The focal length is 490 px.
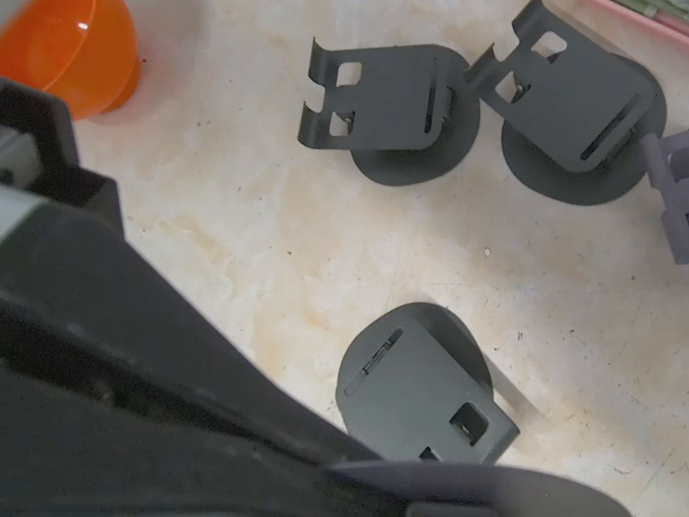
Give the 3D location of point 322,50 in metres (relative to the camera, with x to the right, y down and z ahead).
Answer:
(-0.009, -0.114, 0.302)

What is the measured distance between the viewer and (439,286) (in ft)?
0.852

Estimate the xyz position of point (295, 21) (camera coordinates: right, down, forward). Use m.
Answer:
(-0.028, -0.146, 0.343)

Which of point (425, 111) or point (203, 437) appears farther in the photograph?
point (425, 111)

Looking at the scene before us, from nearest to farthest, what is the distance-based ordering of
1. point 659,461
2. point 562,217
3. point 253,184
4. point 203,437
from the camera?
point 203,437, point 659,461, point 562,217, point 253,184

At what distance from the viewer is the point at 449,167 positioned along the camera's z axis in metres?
0.270

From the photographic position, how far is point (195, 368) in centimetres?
8.4

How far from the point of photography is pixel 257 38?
0.354 m

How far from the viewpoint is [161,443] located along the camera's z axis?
7.6 centimetres

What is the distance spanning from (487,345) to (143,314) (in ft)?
0.624

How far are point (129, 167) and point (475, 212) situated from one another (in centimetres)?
24.5

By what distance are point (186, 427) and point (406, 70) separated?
0.240 metres

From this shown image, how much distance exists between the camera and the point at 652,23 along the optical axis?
0.734ft

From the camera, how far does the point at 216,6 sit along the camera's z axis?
37.7 centimetres

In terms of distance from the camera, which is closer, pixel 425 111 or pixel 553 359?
pixel 553 359

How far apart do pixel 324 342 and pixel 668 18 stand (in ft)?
0.814

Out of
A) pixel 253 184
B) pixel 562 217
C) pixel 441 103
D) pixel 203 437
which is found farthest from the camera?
pixel 253 184

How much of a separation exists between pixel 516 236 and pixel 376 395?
0.104m

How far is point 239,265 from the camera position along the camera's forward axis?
1.055 feet

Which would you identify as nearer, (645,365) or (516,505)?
(516,505)

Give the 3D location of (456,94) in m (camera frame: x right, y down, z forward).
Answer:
(0.064, -0.086, 0.269)

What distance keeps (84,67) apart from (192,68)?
0.061 meters

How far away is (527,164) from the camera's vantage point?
0.249 metres
